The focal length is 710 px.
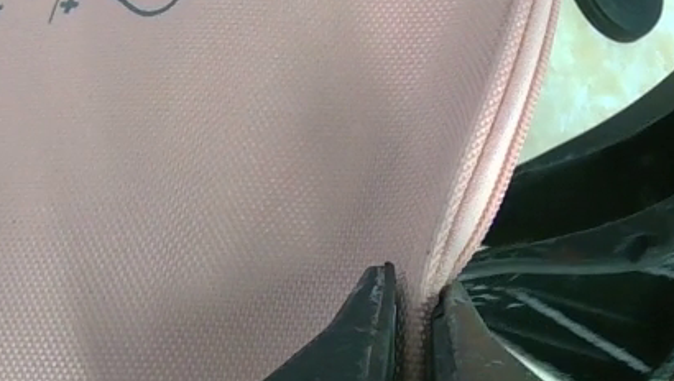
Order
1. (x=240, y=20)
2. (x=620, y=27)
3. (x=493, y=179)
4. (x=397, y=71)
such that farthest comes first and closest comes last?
1. (x=620, y=27)
2. (x=240, y=20)
3. (x=397, y=71)
4. (x=493, y=179)

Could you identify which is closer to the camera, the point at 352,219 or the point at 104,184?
the point at 352,219

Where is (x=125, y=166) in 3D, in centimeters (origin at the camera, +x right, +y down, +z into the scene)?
(-5.1, -0.6, 17.9)

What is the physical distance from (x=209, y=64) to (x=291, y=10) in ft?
0.081

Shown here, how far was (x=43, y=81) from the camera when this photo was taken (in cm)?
19.7

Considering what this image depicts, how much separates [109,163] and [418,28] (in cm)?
8.3

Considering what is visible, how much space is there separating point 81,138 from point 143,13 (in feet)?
0.121

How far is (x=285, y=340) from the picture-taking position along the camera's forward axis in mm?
149

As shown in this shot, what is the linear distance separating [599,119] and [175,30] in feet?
1.388

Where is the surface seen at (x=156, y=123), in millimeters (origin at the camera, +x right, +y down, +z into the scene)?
(-44, -16, 181)

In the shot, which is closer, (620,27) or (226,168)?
(226,168)

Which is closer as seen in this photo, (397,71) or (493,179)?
(493,179)

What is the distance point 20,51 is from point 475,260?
14.0 centimetres

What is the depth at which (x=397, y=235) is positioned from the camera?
144mm

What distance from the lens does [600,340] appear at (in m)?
0.198

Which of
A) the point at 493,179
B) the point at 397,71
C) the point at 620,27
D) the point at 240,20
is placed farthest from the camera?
the point at 620,27

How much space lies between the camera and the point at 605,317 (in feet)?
0.641

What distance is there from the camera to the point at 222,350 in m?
0.153

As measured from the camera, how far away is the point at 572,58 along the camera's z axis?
0.534m

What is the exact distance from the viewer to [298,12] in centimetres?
17.9

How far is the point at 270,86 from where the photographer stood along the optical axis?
0.572 feet

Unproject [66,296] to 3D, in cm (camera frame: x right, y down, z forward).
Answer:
(-6.2, 2.5, 17.1)

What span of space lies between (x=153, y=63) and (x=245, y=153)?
0.129 ft
